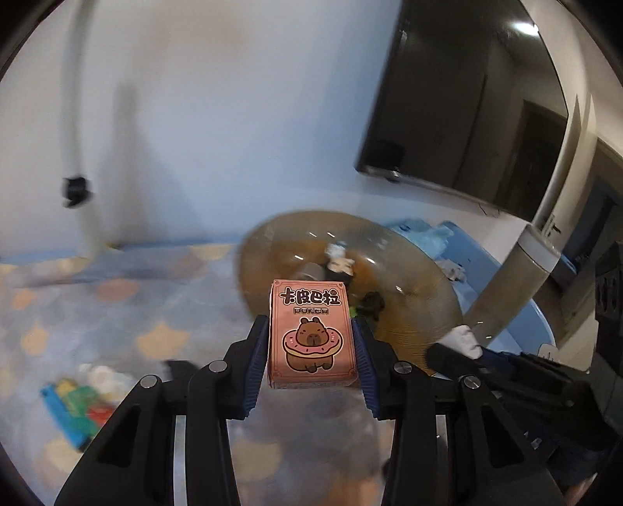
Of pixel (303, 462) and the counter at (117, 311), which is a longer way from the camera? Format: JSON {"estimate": "counter at (117, 311)"}
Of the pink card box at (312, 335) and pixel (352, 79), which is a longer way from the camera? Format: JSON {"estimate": "pixel (352, 79)"}
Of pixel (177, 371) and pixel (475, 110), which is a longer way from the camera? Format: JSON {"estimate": "pixel (475, 110)"}
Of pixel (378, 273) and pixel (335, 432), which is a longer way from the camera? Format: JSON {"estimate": "pixel (378, 273)"}
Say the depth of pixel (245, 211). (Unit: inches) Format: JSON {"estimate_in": 14.0}
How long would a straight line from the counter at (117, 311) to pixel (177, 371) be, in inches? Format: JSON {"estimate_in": 4.3}
